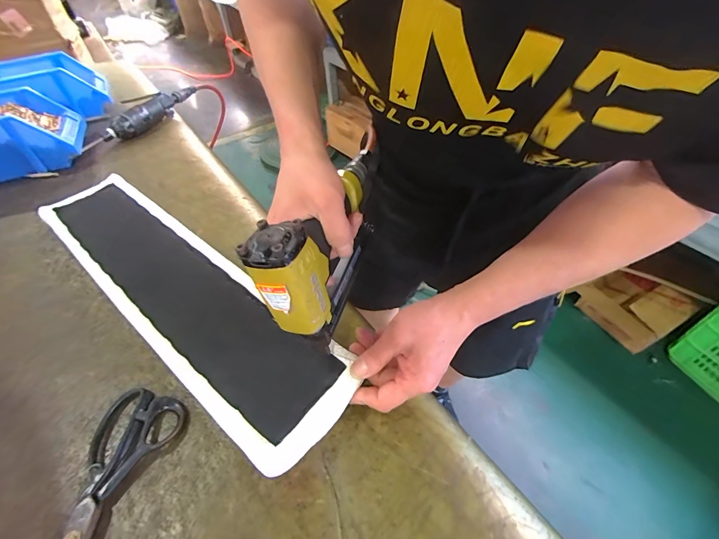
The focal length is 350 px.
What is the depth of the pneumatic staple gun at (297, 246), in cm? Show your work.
Edges: (363, 149), (311, 338)
Real size ≈ 19.8 cm
Size in the image = √((363 − 311)² + (338 − 149)²) = 196 px
Depth = focal length × real size ÷ size in the image = 350 × 19.8 ÷ 196 = 35.4 cm
